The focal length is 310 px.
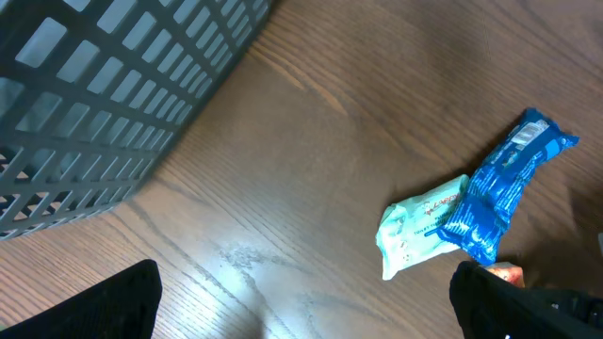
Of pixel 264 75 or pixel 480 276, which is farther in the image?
pixel 264 75

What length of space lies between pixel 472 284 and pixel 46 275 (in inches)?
19.23

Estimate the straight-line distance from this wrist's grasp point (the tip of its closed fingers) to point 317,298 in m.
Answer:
0.293

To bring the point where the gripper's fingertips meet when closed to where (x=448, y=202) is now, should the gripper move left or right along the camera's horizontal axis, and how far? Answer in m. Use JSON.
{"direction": "right", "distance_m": 0.156}

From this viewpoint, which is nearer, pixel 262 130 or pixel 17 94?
pixel 17 94

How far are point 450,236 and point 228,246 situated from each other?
9.88 inches

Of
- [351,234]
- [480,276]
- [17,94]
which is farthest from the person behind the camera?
[351,234]

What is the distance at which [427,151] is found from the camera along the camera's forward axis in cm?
36.5

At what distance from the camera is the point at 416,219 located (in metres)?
0.329

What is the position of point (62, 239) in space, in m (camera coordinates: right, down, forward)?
(-0.306, 0.088, 0.385)

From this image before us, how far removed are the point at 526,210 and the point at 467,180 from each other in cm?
8.9

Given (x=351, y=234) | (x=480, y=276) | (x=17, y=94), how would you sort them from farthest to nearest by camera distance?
1. (x=351, y=234)
2. (x=17, y=94)
3. (x=480, y=276)

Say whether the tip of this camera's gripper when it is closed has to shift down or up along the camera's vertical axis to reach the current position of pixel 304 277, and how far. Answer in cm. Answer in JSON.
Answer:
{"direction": "down", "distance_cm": 9.4}

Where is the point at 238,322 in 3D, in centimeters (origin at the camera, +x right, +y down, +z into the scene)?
(-7.8, 18.3, 36.6)

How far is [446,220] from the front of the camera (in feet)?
1.045

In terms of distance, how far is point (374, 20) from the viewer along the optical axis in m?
0.378

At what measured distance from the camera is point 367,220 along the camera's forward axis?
36.4cm

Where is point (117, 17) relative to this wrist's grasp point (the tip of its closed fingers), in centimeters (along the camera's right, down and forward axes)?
(-10.2, -11.8, 7.2)

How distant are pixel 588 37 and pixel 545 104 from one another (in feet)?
0.309

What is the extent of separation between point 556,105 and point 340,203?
0.281 metres

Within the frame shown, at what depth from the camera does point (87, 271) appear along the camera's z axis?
1.249ft

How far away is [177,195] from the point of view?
379 millimetres

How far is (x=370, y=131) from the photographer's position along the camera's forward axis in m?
0.370

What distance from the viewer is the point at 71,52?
0.156 metres

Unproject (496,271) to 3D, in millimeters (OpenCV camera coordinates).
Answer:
(216, 114, 340)

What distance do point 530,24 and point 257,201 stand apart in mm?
395

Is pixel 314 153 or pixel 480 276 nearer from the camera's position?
pixel 480 276
